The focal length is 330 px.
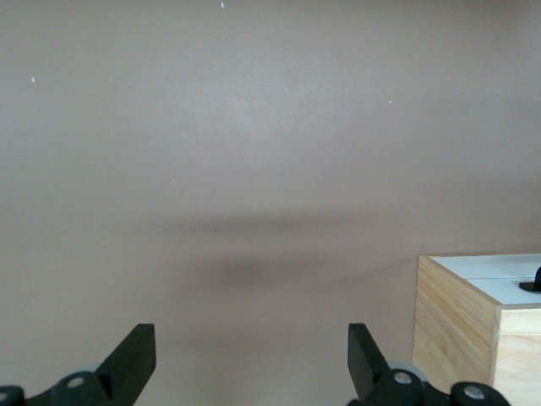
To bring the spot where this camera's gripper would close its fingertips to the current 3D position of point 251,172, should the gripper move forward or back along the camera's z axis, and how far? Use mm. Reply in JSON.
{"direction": "forward", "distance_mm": 385}

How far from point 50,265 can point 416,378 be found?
635 mm

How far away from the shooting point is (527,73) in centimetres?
53.6

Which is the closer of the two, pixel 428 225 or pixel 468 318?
pixel 468 318

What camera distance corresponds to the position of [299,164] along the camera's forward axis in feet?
1.805

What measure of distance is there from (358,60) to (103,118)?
1.385 feet

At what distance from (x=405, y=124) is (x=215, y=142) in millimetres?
317

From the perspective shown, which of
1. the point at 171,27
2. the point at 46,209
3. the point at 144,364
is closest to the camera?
the point at 144,364

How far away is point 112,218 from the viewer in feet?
1.819

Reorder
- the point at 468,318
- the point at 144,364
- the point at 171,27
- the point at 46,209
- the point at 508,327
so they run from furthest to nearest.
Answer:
the point at 46,209 → the point at 171,27 → the point at 468,318 → the point at 508,327 → the point at 144,364

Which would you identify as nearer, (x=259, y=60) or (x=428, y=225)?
(x=259, y=60)

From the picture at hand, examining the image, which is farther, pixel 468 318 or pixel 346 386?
pixel 346 386

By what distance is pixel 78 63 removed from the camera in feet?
1.671

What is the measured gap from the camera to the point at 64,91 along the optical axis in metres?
0.516

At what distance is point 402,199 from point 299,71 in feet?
0.909

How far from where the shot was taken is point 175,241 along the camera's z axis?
56.5 cm

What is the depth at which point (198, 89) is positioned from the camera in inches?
20.58

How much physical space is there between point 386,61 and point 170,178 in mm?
402

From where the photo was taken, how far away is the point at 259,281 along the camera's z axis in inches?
22.95

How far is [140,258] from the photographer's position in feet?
1.865

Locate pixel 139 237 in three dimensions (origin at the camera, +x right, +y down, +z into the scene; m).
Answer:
(-0.231, 0.052, 0.562)

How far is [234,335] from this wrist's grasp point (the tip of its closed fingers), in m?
0.474

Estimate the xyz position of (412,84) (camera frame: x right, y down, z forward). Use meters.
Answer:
(0.228, -0.201, 0.534)

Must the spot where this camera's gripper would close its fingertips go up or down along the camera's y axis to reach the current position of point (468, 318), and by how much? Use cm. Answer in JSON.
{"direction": "down", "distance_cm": 9.2}

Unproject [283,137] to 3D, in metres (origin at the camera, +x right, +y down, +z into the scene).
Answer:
(0.017, -0.114, 0.541)

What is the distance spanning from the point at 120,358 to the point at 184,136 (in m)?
0.457

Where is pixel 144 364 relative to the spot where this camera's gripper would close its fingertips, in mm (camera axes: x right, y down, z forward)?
(-45, 5, -25)
